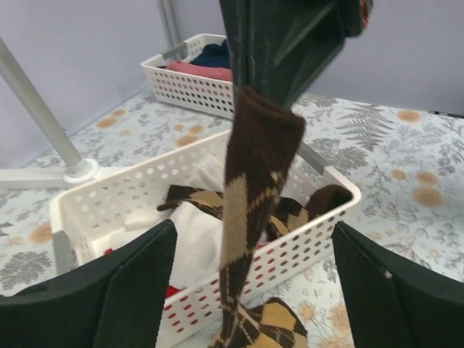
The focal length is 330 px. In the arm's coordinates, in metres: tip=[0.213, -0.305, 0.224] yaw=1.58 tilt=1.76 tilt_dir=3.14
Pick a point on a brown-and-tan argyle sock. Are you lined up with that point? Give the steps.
Brown-and-tan argyle sock: pixel (262, 339)
Going straight down, the gripper lands at: (255, 227)
Offset right in the image ≈ -0.007 m, ignoring height (the point only appears right of the landing spot because of the viewpoint)
Offset up in the image ≈ 0.016 m, ignoring height (the point only appears below the landing spot because of the viewpoint)
Image right, in the arm's axes = (cos(yaw), sin(yaw)) = (cos(1.58), sin(1.58)) = (-0.009, 1.000)
Image up, in the arm's axes = (-sin(yaw), cos(yaw)) = (-1.000, -0.009)
Move = offset right × image right + offset up × image up = -0.007 × (-0.009, 1.000) + 0.016 × (-1.000, -0.009) = (-0.016, -0.007) m
Target = tip + move = (0.213, -0.305) + (-0.016, -0.007) = (0.197, -0.312) m
Length of the move = √((-0.016)² + (-0.007)²) = 0.017 m
Lined up (within 0.02 m)? 0.017 < 0.02, so yes
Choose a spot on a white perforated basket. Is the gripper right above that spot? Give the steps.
White perforated basket: pixel (91, 210)
Going straight down, the gripper lands at: (255, 227)
Offset right in the image ≈ -0.223 m
Offset up in the image ≈ 0.194 m
Image right, in the arm's axes = (cos(yaw), sin(yaw)) = (cos(1.58), sin(1.58)) = (-0.009, 1.000)
Image up, in the arm's axes = (-sin(yaw), cos(yaw)) = (-1.000, -0.009)
Move = offset right × image right + offset up × image up = -0.223 × (-0.009, 1.000) + 0.194 × (-1.000, -0.009) = (-0.192, -0.225) m
Target = tip + move = (0.213, -0.305) + (-0.192, -0.225) = (0.021, -0.530) m
Length of the move = √((-0.192)² + (-0.225)²) = 0.296 m
Lined up (within 0.02 m)? 0.296 ≥ 0.02, so no
